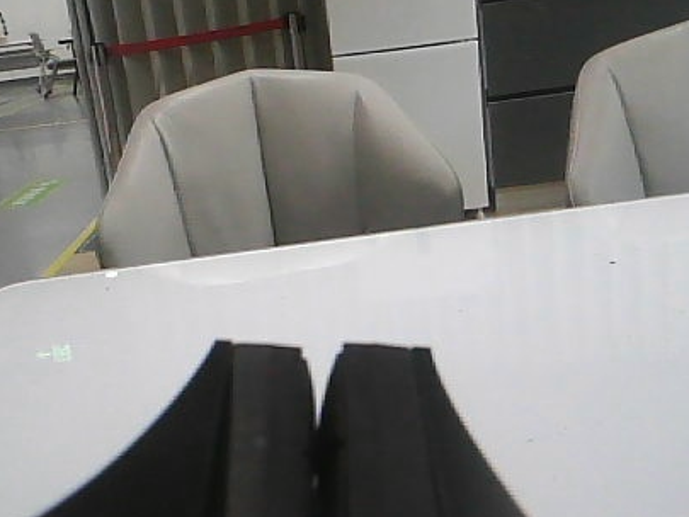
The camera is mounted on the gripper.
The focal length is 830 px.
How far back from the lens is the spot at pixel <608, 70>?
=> About 43.4 in
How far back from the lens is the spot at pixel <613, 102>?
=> About 42.8 in
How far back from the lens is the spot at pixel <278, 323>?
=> About 28.3 in
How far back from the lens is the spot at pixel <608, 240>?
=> About 32.2 in
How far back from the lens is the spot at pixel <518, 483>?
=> About 18.2 in
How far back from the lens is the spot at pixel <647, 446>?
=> About 19.0 in
